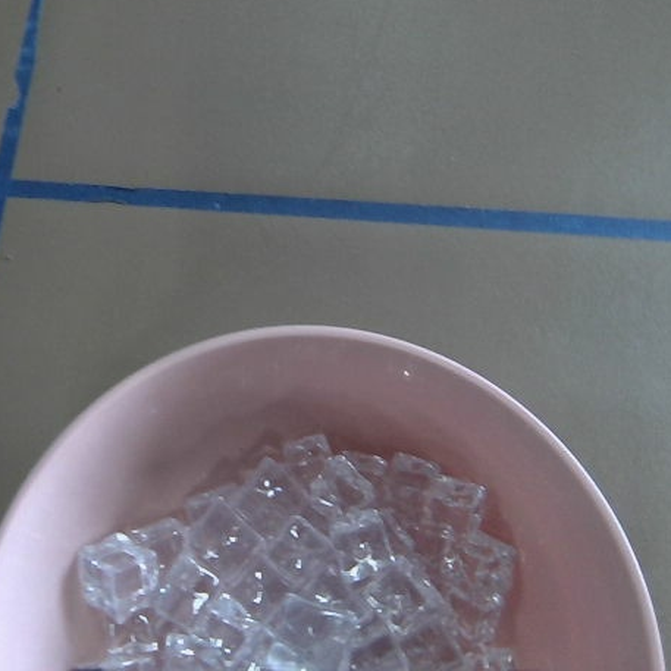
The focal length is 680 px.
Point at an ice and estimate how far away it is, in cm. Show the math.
Location: (116, 567)
Endpoints: (79, 551), (150, 596)
Size in pixels = sqrt((150 - 79)**2 + (596 - 551)**2) = 84 px
Actual size ~ 3.2 cm
Distance from the camera = focal length * actual size / size in pixels = 680 * 3.2 / 84 = 25.9 cm
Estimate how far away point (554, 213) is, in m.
0.320
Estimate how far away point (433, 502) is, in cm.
26.1
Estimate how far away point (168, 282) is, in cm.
33.0
